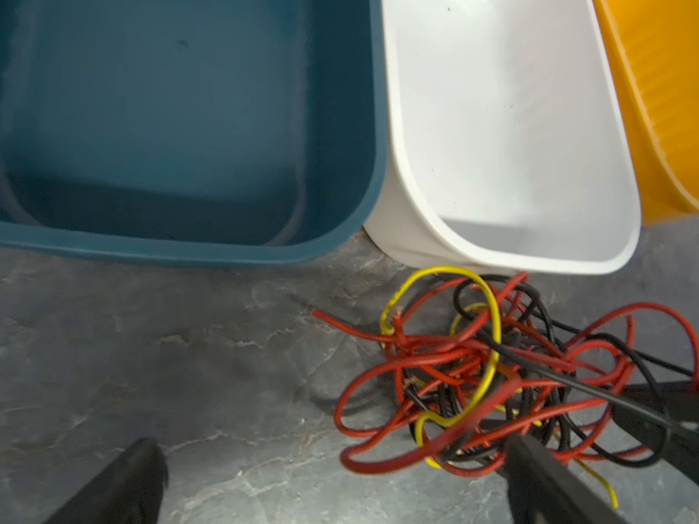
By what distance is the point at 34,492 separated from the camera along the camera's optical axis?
13.5 centimetres

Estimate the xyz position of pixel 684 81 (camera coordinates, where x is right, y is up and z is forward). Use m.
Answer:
(0.302, 0.154, 0.355)

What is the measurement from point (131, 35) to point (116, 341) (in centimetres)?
14.0

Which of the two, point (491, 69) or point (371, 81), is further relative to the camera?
point (491, 69)

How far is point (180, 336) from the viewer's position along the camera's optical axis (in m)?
0.17

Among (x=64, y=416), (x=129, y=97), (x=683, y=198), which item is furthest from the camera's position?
(x=683, y=198)

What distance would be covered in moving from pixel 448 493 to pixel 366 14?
0.23 m

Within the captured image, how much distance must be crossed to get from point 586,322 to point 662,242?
14.0 centimetres

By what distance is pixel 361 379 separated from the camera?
0.19 meters

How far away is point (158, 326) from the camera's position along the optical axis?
0.16 meters

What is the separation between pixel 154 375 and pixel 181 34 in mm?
162

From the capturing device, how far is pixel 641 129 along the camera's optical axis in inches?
9.87

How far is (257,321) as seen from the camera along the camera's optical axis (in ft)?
0.60

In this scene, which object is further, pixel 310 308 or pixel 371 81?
pixel 310 308

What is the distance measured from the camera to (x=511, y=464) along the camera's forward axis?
0.10 meters

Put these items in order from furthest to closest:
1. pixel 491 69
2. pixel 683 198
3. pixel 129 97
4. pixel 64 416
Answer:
1. pixel 491 69
2. pixel 683 198
3. pixel 129 97
4. pixel 64 416

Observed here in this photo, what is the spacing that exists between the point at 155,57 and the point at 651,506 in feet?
1.32

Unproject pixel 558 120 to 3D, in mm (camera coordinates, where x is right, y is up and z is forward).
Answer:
(141, 91, 263)

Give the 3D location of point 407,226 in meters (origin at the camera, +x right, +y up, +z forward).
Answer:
(0.026, 0.015, 0.173)

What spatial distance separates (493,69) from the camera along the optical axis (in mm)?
296

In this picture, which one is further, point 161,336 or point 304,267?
point 304,267

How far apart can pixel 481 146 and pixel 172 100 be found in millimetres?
204

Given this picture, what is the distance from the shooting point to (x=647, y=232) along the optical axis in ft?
1.14
